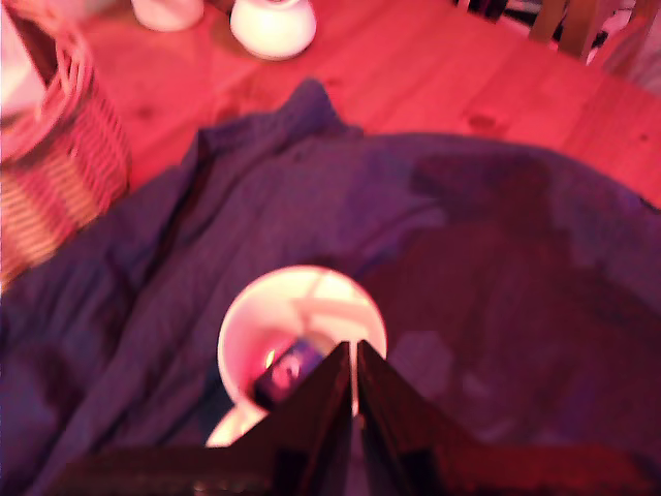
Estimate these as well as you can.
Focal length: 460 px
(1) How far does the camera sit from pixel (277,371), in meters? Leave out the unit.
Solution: 0.257
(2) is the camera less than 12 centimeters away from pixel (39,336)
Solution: Nope.
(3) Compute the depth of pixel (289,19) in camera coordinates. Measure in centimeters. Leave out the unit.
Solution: 43.5
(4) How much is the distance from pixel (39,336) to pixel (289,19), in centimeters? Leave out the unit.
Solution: 33.7
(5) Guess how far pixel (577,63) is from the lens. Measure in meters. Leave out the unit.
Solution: 0.488
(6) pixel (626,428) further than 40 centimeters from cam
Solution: Nope.
